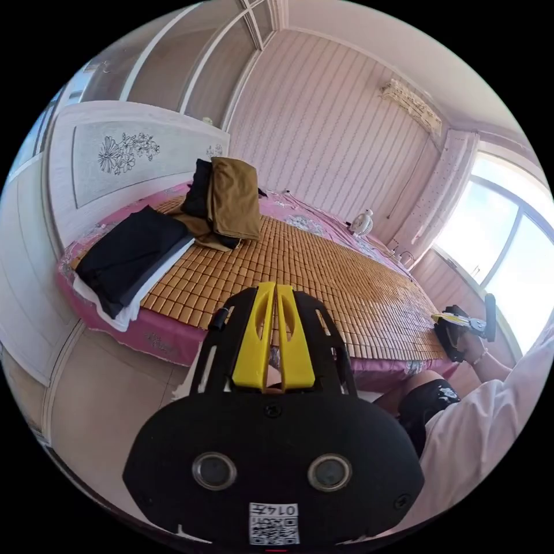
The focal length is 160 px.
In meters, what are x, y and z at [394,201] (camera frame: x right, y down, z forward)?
(1.723, -1.205, 1.879)

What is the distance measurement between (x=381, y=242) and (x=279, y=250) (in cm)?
218.0

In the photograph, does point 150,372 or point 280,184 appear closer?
point 150,372

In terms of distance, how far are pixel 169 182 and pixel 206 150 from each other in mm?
588

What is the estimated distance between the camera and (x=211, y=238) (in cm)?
55.8

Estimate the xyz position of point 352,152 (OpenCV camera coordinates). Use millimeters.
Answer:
(949, -1670, 1550)

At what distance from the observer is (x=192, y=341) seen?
36.9 cm

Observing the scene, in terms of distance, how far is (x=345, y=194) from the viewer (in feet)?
6.400

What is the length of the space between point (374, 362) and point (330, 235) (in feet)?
3.453

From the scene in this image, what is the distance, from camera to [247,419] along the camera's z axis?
43 mm

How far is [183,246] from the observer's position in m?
0.482

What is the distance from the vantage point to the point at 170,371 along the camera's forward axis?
67.0cm

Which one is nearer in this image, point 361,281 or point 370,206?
point 361,281

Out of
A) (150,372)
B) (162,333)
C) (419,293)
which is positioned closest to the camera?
(162,333)

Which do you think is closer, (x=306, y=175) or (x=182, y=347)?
(x=182, y=347)

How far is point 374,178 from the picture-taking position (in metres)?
1.732

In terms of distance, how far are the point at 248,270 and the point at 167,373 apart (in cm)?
70.8

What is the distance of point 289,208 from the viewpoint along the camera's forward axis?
1.520 meters

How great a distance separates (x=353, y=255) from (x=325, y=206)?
132.5 cm

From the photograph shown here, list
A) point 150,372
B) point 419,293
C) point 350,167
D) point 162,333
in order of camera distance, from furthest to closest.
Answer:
point 350,167 → point 419,293 → point 150,372 → point 162,333

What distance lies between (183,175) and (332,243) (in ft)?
4.292

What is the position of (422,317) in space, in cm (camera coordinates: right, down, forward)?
(98.9, 24.1, 84.4)

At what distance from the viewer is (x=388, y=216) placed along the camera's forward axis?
6.692 ft
